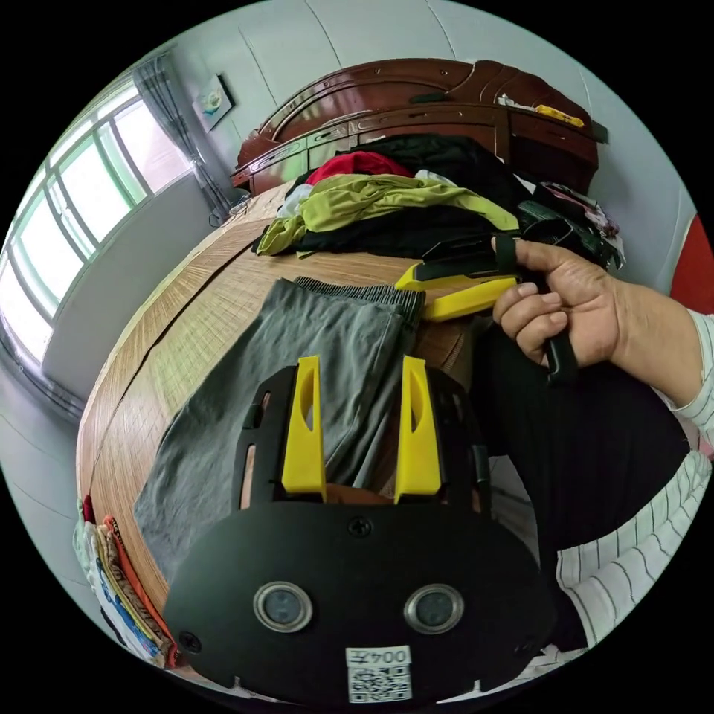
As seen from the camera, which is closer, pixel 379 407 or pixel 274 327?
pixel 379 407

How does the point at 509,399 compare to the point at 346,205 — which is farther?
the point at 346,205

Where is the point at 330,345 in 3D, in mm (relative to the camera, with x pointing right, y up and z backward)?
(-36, 24, -273)

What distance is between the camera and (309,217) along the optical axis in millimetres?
474

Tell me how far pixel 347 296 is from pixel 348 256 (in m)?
0.206

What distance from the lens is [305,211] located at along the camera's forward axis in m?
0.472

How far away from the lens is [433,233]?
38.2 centimetres

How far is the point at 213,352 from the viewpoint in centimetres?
41.7

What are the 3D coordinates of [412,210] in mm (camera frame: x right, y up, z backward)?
(121, 342, -389)

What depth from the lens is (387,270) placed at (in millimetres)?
386

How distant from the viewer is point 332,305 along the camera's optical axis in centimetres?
30.2

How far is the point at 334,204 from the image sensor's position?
0.412m

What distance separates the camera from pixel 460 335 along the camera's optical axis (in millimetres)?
270

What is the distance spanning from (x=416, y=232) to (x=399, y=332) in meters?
0.302

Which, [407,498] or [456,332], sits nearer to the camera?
[407,498]

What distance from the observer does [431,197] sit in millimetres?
355

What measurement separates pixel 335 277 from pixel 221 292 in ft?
1.382

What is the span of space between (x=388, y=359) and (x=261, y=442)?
188 mm

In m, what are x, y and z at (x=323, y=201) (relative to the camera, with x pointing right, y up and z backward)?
(-0.084, 0.391, -0.417)

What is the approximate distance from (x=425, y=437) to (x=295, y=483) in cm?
5.0

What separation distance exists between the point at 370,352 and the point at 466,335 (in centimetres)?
14.7

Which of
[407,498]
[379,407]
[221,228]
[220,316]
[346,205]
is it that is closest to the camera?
[407,498]

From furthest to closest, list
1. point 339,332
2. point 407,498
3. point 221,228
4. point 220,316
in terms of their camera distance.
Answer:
1. point 221,228
2. point 220,316
3. point 339,332
4. point 407,498
